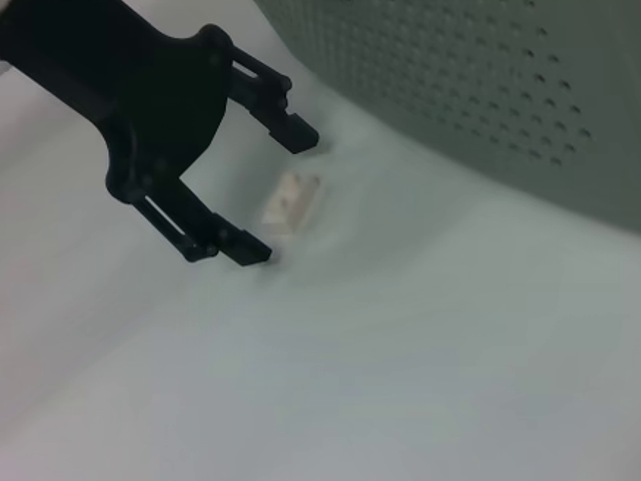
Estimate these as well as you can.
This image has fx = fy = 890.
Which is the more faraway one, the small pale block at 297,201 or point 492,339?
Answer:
The small pale block at 297,201 is deeper.
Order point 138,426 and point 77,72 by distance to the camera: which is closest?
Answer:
Point 77,72 is in front.
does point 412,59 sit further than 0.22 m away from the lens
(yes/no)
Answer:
Yes
